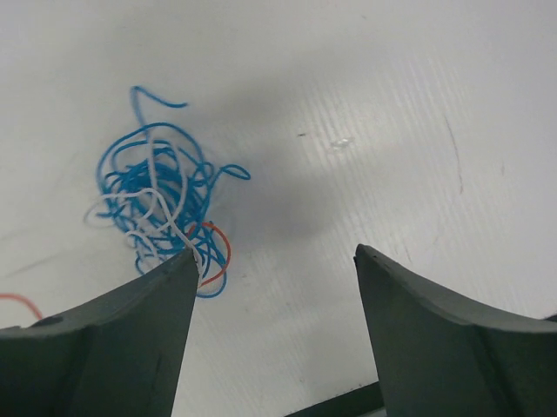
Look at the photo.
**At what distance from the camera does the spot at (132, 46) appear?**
19.5 centimeters

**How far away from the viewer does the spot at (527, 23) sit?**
19.5 centimeters

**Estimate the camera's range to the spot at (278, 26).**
19.4 centimeters

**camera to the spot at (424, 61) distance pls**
19.8 centimeters

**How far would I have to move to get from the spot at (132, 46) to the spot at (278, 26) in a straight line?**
8.5 centimeters

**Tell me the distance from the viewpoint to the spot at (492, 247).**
22.3 centimeters

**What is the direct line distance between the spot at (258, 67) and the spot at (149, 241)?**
12.8 centimeters

